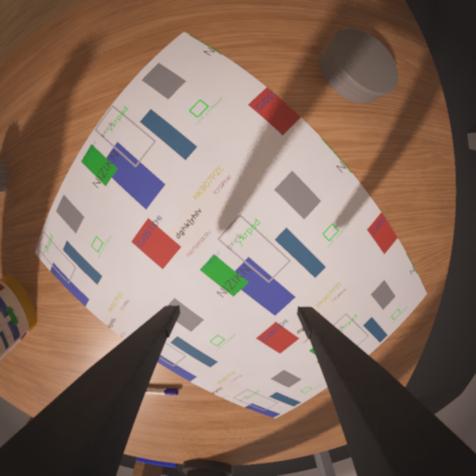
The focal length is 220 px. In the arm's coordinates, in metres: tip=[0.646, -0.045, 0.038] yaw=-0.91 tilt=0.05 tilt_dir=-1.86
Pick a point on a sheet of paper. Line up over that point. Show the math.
Sheet of paper: pixel (224, 231)
Where the gripper would land: (237, 286)
Gap right in the image ~ -0.008 m
Gap up in the image ~ 0.037 m
Image right, in the arm's axes = (cos(yaw), sin(yaw)) = (cos(-0.91), sin(-0.91)) = (0.614, -0.790)
Image up, in the arm's axes = (-sin(yaw), cos(yaw)) = (0.790, 0.614)
Move = gap right * image right + gap up * image up = -0.008 * (0.614, -0.790) + 0.037 * (0.790, 0.614) = (0.024, 0.029) m
Goal = tip + move = (0.646, -0.045) + (0.024, 0.029) = (0.670, -0.016) m
Length of the move = sqrt(0.024**2 + 0.029**2) = 0.038 m
Already lined up (within 0.02 m)? 0.038 >= 0.02, so no
